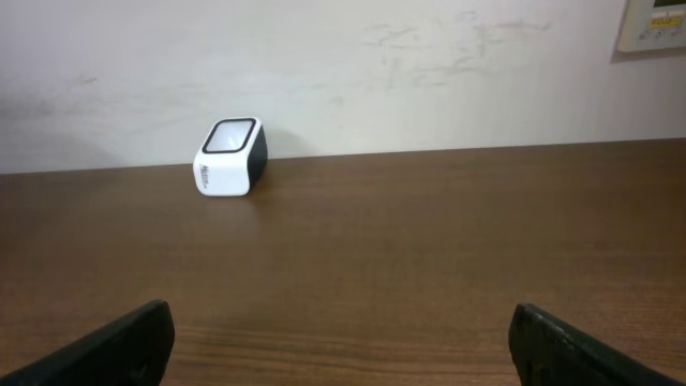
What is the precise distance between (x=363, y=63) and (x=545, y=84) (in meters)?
0.29

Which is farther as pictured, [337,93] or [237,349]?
[337,93]

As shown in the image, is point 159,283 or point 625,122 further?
point 625,122

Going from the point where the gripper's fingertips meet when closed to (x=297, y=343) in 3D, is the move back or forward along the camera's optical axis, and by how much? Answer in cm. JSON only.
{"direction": "forward", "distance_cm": 19.9}

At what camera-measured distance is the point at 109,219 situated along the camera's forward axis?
0.52 meters

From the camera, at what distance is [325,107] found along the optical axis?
1.985 ft

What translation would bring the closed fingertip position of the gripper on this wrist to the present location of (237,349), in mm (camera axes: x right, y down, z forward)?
(-87, 99, 200)

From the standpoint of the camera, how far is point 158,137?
0.67 meters

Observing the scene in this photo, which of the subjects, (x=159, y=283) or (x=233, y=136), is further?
(x=233, y=136)

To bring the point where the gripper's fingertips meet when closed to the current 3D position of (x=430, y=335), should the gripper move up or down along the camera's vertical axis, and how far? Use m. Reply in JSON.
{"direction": "down", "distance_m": 0.084}

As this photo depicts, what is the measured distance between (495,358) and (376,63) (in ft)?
1.47

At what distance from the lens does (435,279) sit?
13.51 inches

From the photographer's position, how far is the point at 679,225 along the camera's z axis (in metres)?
0.38

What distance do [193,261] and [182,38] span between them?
0.38 m

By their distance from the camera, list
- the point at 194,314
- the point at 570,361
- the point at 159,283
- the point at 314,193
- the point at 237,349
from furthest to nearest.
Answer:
the point at 314,193
the point at 159,283
the point at 194,314
the point at 237,349
the point at 570,361

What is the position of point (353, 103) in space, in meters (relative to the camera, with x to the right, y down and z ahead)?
(0.023, -0.151, 0.596)

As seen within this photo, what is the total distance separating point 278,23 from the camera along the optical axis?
54.4cm

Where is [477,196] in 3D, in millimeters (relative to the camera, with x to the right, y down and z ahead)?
(185, 7, 467)

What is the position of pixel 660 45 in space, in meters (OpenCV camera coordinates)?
(0.463, -0.211, 0.499)

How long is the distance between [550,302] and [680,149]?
1.426 ft

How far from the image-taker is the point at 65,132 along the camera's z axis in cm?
69.1

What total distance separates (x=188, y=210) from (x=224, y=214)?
65 millimetres

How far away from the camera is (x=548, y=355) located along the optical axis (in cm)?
7.7

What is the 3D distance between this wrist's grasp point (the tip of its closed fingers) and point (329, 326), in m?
0.23

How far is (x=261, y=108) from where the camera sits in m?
0.62

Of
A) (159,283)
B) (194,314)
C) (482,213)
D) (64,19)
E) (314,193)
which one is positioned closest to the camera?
(194,314)

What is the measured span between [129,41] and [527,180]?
0.68m
